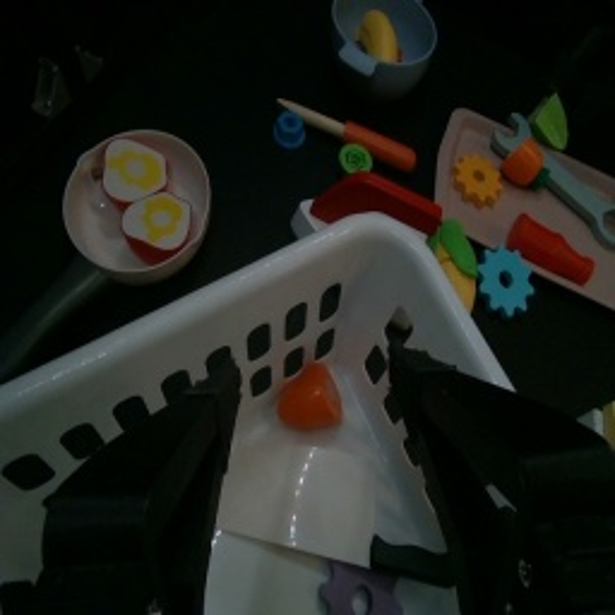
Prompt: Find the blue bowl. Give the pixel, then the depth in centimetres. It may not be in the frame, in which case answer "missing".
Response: (378, 34), 43 cm

